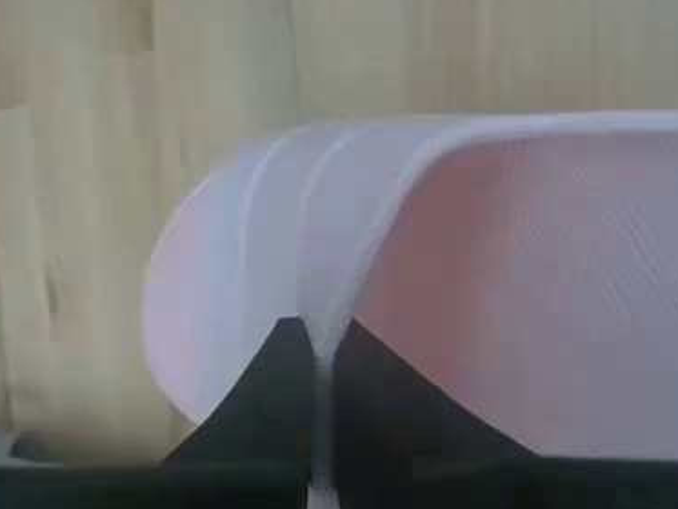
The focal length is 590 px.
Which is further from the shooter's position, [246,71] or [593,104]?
[246,71]

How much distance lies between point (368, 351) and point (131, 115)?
0.257m

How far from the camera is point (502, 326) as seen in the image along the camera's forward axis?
0.150 meters

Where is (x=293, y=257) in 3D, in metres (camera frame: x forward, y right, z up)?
(0.124, -0.010, -0.001)

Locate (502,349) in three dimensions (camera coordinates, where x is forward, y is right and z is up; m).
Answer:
(0.150, 0.039, -0.023)

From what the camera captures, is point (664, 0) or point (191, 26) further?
point (191, 26)

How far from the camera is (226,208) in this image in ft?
0.584

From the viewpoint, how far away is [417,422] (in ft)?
0.227

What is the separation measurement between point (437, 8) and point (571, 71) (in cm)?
5.0

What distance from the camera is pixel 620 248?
144 millimetres

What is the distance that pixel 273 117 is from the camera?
0.278 metres

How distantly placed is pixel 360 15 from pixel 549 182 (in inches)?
4.42

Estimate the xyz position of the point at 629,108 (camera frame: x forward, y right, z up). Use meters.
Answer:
(0.199, 0.091, 0.047)

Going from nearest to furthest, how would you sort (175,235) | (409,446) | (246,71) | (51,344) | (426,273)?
(409,446) → (426,273) → (175,235) → (246,71) → (51,344)

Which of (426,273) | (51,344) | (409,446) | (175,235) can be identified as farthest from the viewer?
(51,344)

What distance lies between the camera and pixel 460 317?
149 mm

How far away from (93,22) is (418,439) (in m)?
0.309

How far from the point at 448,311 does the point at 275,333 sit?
0.063 meters

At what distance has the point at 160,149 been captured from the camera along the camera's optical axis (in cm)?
30.1

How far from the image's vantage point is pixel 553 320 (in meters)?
0.148

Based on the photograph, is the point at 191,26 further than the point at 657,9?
Yes

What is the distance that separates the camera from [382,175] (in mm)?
107
